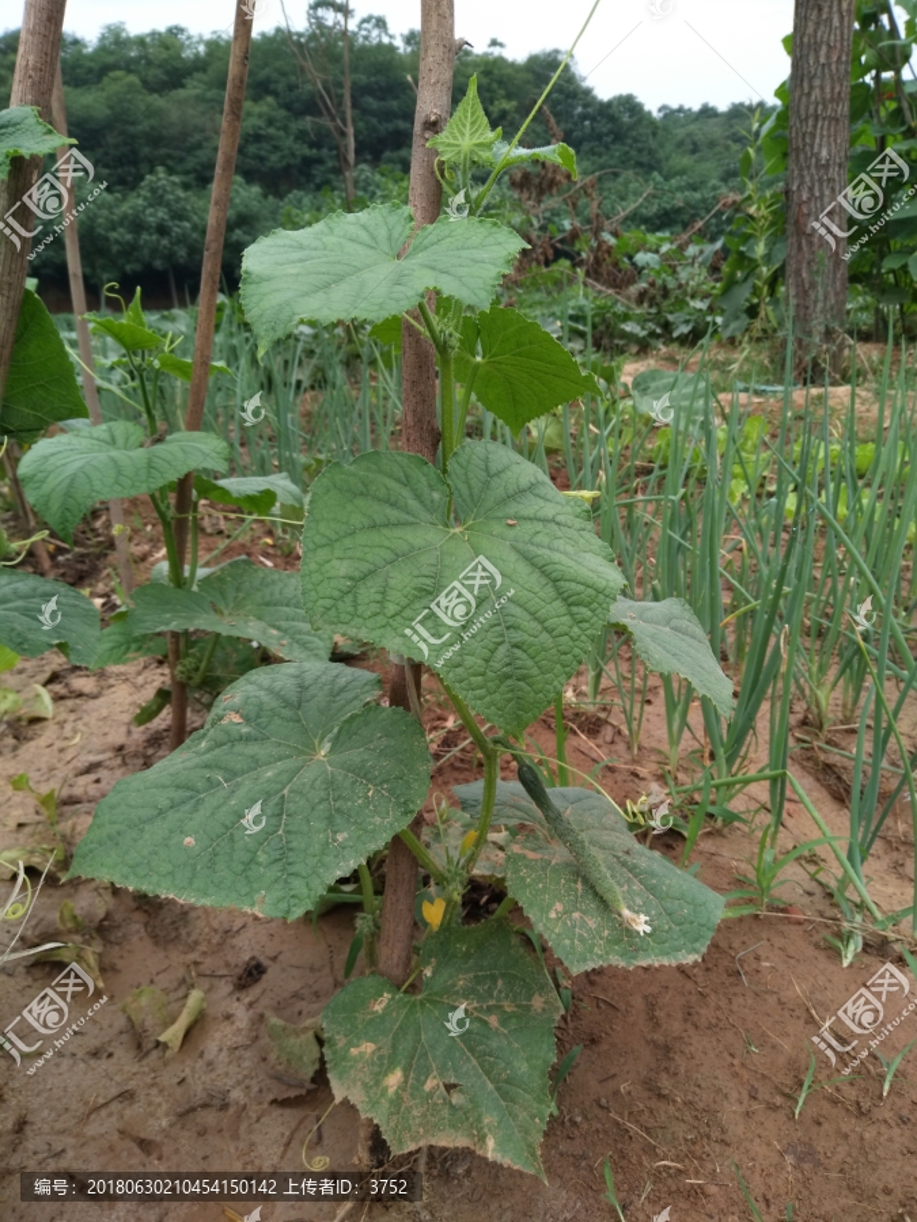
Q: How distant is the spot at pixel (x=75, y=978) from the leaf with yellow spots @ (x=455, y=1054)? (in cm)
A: Around 29.3cm
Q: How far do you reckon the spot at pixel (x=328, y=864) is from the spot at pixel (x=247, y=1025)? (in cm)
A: Around 24.1cm
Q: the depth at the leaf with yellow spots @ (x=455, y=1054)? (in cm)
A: Around 50.9cm
